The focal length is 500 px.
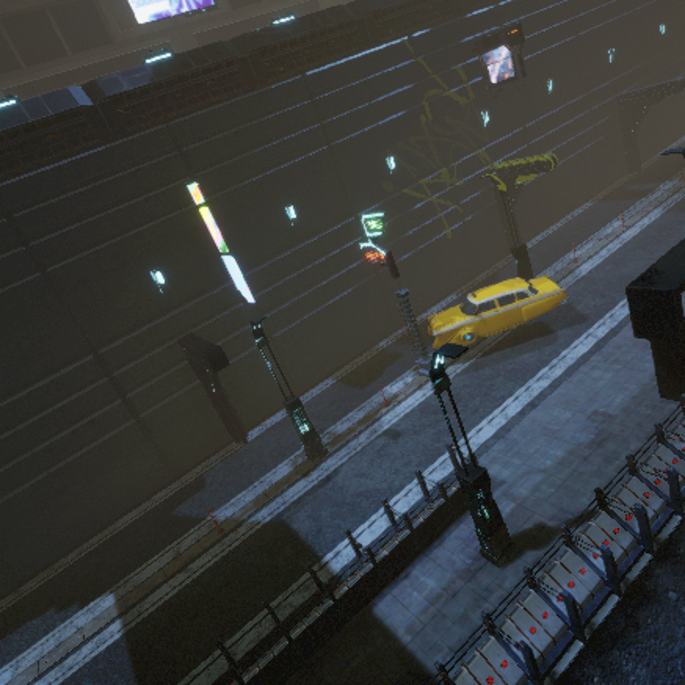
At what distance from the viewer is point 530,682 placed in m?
8.87

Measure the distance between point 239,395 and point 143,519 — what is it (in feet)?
18.8

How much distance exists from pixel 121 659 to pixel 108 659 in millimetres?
429

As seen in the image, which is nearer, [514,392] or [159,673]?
[159,673]

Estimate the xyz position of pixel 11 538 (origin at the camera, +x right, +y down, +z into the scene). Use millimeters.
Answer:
(-11288, 6668, 17192)

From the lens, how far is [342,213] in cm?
2212

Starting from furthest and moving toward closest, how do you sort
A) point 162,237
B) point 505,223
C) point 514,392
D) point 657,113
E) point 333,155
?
point 657,113 → point 505,223 → point 333,155 → point 162,237 → point 514,392

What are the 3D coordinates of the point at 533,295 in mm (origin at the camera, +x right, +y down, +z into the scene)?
(7081, -1763, 18552)

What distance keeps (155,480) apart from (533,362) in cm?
1485

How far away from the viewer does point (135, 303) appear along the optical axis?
18.1 meters

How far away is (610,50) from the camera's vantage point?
3009 cm

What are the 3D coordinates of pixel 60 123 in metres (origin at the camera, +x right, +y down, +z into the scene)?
(-9.30, -7.25, 16.43)

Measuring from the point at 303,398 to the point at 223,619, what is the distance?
10.2 metres

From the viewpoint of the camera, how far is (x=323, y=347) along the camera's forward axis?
22.6 meters

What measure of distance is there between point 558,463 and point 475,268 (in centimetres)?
1556

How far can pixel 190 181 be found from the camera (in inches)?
720

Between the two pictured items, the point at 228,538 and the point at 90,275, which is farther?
the point at 90,275

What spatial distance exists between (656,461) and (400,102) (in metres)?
18.2

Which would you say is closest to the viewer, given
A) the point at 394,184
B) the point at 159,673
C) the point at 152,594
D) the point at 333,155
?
the point at 159,673

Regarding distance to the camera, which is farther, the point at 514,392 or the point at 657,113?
the point at 657,113

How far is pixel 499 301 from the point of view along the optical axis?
20.2 m

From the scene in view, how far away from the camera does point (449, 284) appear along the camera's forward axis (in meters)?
26.1

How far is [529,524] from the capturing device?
11950 millimetres
